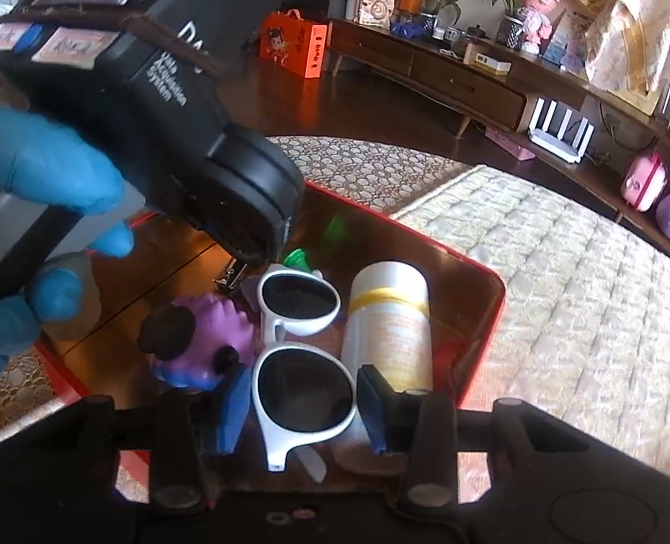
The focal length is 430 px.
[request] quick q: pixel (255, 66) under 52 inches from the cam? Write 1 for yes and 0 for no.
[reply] 0
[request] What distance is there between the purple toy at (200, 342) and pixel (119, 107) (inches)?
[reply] I get 4.3 inches.
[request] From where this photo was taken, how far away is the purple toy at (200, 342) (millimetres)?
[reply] Roughly 171 millimetres.
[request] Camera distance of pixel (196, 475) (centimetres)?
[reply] Looks like 6.0 centimetres.
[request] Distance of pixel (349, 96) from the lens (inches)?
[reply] Roughly 77.8 inches from the viewpoint.
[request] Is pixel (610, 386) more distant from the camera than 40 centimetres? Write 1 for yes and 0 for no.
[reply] 0
